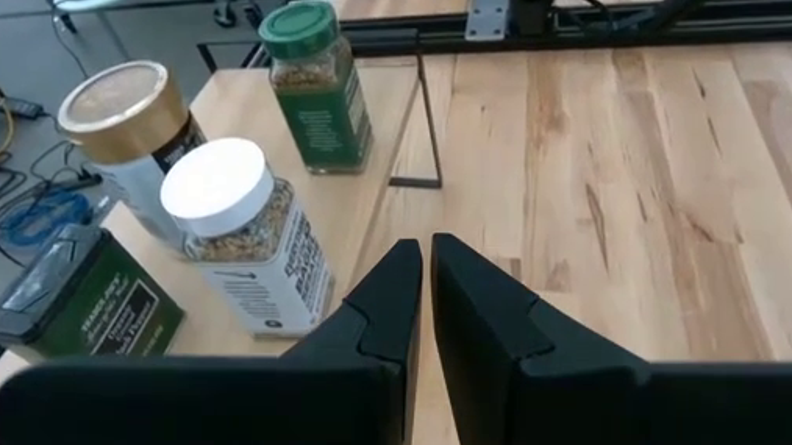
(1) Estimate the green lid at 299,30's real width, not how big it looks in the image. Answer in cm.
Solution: 4.1 centimeters
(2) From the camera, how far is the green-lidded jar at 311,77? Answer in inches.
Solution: 11.4 inches
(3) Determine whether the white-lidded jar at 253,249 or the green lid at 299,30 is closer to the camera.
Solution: the white-lidded jar
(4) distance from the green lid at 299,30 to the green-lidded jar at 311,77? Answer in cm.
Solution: 2.7 centimeters
